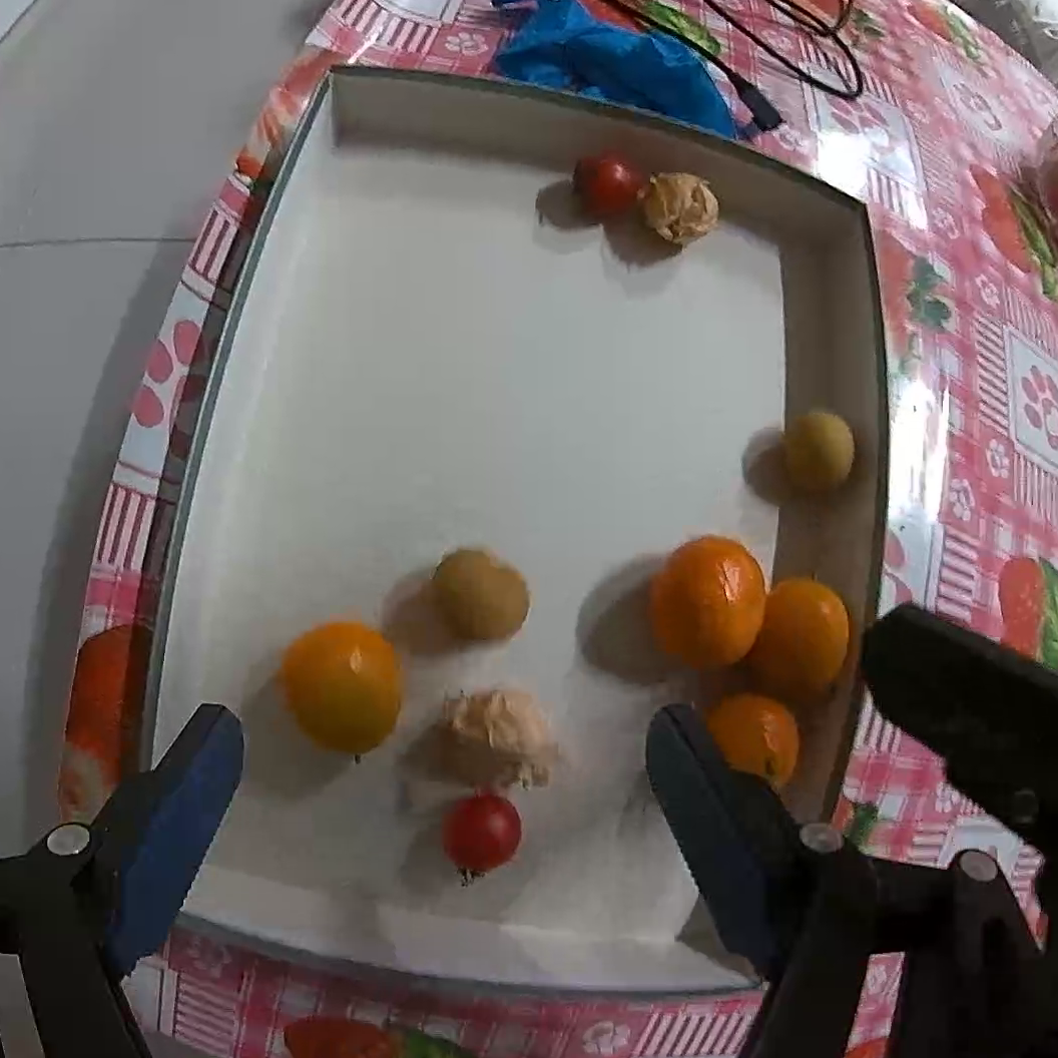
(1) From this photo, how wide is the brownish-yellow fruit at (480, 594)?
A: 1.5 cm B: 2.9 cm C: 0.8 cm
Solution: B
(2) The yellow-orange fruit at (344, 690) less wide than 7 cm?
A: No B: Yes
Solution: B
(3) Estimate the camera's range to the cherry tomato.
A: 9.7 cm B: 18.2 cm C: 33.9 cm
Solution: B
(4) Find the distance between the papery husked fruit at (678, 204) and the camera.
A: 1.7 cm B: 3.7 cm C: 17.8 cm D: 8.1 cm
Solution: C
(5) Could you work out the distance between the shallow white box at (300, 197) and the brownish-yellow fruit at (480, 594)?
A: 15.1 cm B: 21.7 cm
Solution: A
